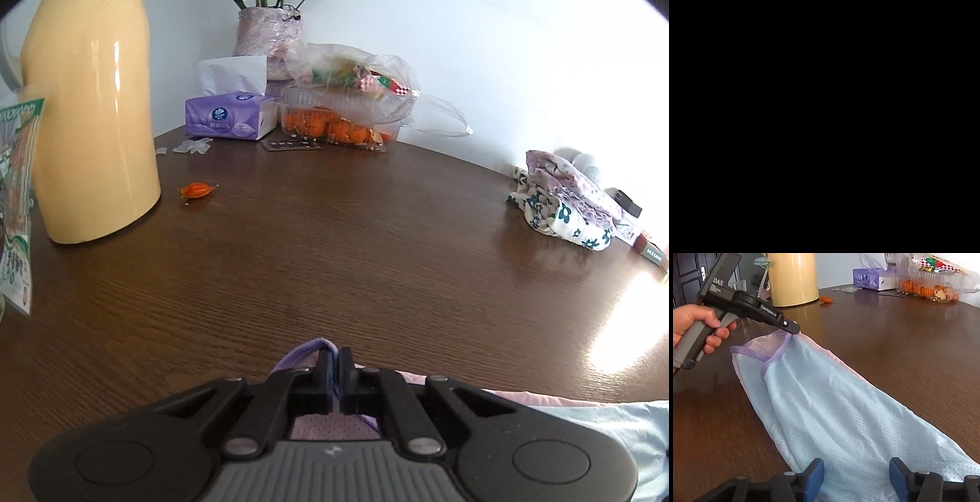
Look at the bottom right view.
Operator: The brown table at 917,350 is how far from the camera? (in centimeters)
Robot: 32.0
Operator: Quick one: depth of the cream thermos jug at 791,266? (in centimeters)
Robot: 56.0
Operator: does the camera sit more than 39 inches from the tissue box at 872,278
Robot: no
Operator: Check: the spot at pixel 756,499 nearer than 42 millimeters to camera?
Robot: no
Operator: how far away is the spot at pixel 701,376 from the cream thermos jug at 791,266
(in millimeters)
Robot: 384
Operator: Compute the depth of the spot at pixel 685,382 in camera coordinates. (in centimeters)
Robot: 34.1
